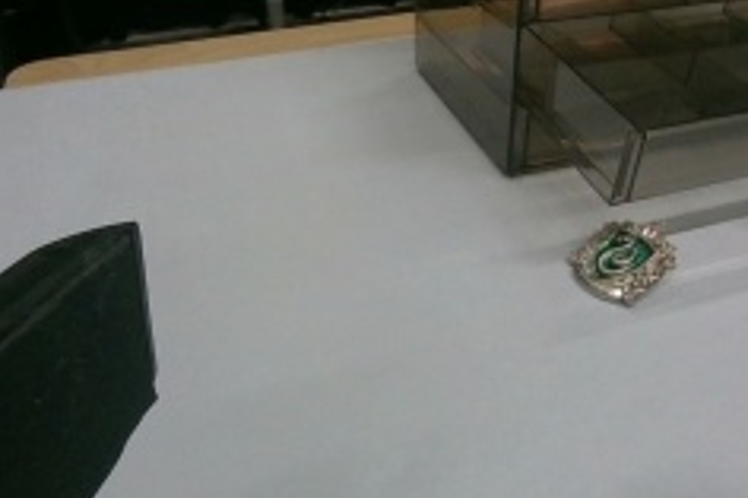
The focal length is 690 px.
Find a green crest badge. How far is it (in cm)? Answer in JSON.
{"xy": [625, 258], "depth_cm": 25.8}
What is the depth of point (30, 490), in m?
0.07
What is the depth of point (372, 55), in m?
0.44
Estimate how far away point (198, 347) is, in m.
0.23
